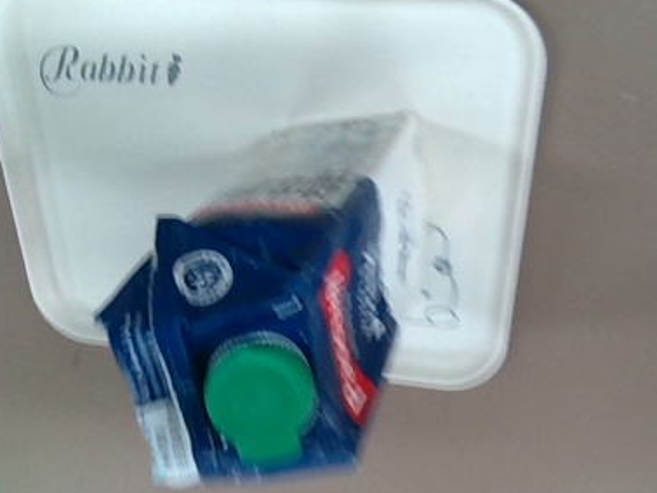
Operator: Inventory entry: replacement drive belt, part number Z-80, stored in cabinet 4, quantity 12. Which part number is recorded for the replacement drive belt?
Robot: The recorded part number is Z-80.
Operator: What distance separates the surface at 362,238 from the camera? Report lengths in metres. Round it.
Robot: 0.24 m
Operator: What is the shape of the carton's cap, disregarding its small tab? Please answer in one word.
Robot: Round
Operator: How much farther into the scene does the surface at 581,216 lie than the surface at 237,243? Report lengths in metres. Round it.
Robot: 0.14 m
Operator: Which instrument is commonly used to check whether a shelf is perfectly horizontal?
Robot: A spirit level
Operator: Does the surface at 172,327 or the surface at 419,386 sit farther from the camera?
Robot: the surface at 419,386
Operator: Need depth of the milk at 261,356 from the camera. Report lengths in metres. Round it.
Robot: 0.19 m
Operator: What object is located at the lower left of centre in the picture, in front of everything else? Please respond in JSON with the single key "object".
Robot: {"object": "carton"}
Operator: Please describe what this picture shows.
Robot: A dark blue and white carton with a green screw cap is seen from above over a white tray bearing decorative lettering, which lies on a brownish surface.
